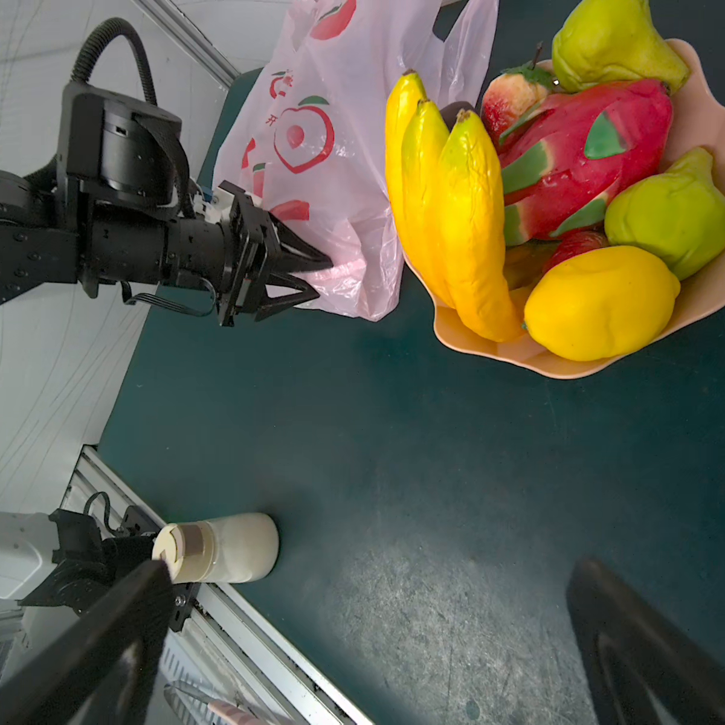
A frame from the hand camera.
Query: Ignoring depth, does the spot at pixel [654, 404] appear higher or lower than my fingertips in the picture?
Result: higher
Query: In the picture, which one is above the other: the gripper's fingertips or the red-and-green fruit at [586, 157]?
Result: the red-and-green fruit at [586, 157]
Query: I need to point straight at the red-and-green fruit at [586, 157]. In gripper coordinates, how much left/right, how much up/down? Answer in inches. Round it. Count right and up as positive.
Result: [+6, +3]
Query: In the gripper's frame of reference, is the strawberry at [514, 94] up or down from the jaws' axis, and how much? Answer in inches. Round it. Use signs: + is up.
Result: +4
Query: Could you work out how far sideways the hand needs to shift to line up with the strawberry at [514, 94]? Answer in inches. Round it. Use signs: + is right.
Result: +5
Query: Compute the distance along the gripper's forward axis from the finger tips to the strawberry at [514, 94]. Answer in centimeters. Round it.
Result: 30
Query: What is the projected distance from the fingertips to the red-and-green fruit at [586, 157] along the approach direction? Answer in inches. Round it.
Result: 9
